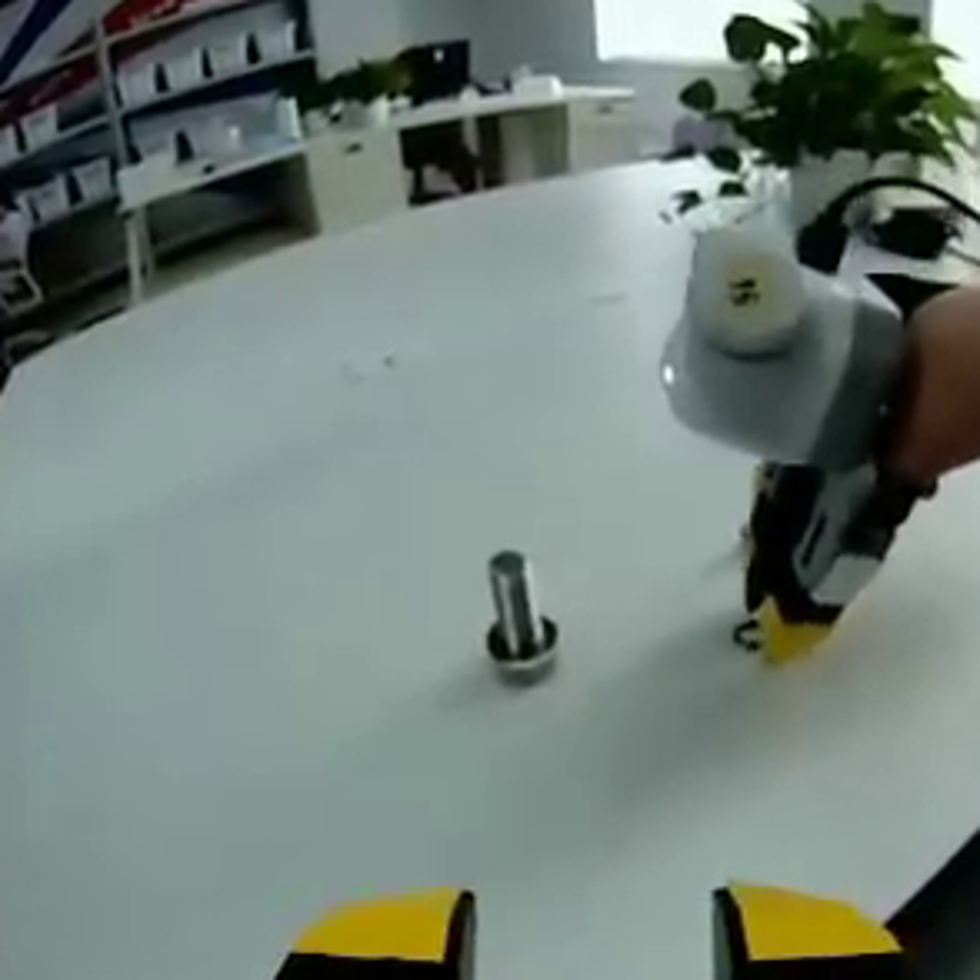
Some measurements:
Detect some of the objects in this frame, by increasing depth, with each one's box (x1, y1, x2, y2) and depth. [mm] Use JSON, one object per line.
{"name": "silver metal cylinder", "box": [487, 550, 543, 660], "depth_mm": 327}
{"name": "green potted plant", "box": [677, 0, 973, 223], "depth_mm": 746}
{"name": "green potted plant", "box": [287, 60, 410, 123], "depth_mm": 2587}
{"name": "black monitor", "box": [400, 40, 470, 103], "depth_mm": 2957}

